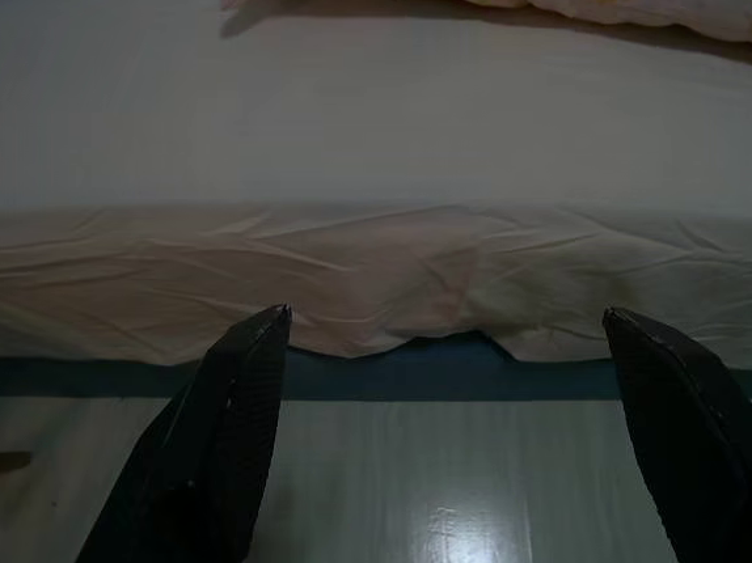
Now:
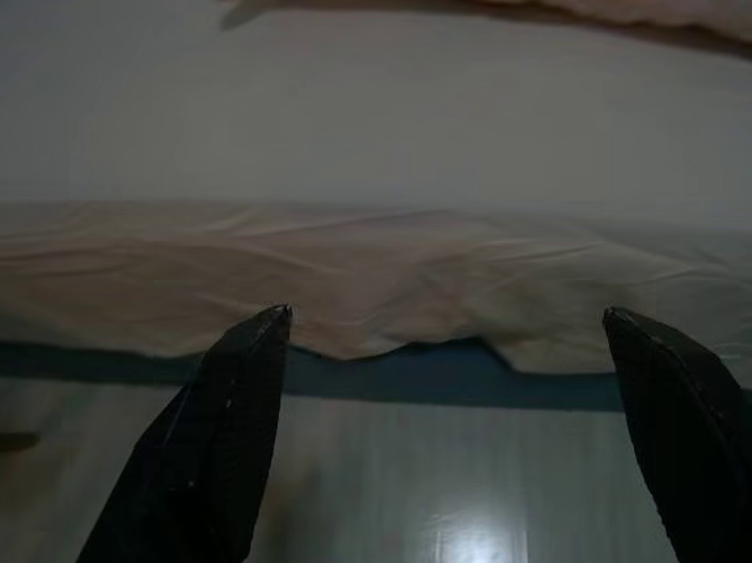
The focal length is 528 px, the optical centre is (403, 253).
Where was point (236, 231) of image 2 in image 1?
[250, 232]
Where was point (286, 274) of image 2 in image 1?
[297, 273]
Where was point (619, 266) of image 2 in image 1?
[619, 253]
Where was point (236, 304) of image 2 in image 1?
[246, 306]
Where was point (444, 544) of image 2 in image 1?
[449, 536]
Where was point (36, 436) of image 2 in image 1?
[28, 455]
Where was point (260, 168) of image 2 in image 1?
[272, 170]
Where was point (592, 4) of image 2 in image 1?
[580, 7]
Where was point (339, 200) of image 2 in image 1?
[352, 199]
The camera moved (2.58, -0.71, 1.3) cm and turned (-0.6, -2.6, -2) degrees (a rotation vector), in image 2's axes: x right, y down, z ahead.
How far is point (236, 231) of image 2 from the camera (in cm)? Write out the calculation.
Match in image 1: (250, 232)
Lens distortion: small
Without the rotation = (250, 232) rotated by (0.6, 2.6, 2) degrees = (276, 222)
Shift in x = 276 - 236 = 40 px
Pixels from centre = 276 - 403 = -127 px
Depth = (focal length * move right - pixels from centre * move ahead) / shift = (528 * 2.58 - (-127) * 1.3) / 40 = (1362.24 - (-165.1)) / 40 = 1527.34 / 40 = 38.2 cm
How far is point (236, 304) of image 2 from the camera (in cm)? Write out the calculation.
Match in image 1: (246, 306)
Lens distortion: small
Without the rotation = (246, 306) rotated by (0.6, 2.6, 2) degrees = (270, 295)
Shift in x = 270 - 236 = 34 px
Pixels from centre = 270 - 403 = -133 px
Depth = (focal length * move right - pixels from centre * move ahead) / shift = (528 * 2.58 - (-133) * 1.3) / 34 = (1362.24 - (-172.9)) / 34 = 1535.14 / 34 = 45.2 cm
